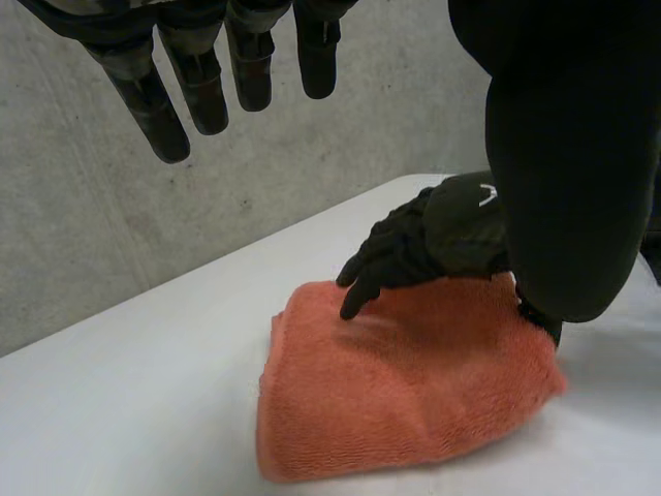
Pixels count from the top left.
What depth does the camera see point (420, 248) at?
9.8 in.
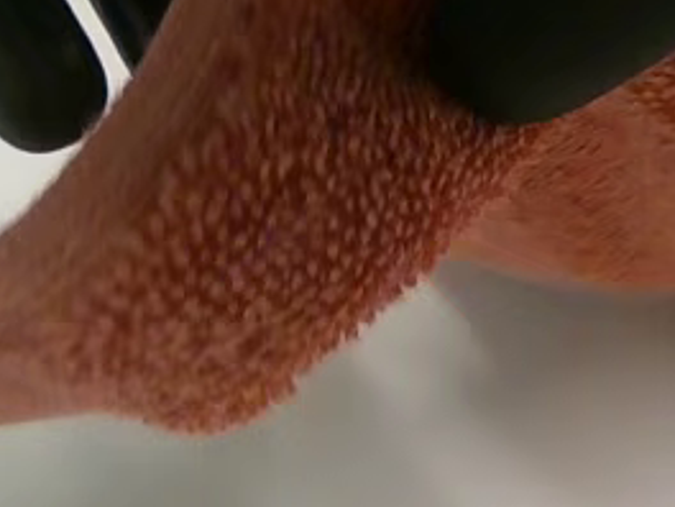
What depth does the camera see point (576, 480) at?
8.1 in.
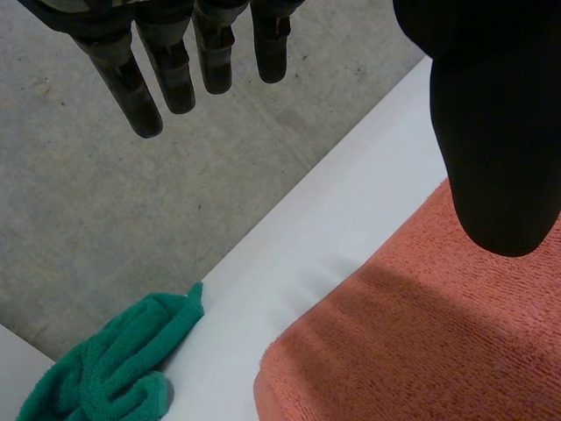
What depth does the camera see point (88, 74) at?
22.2 in.
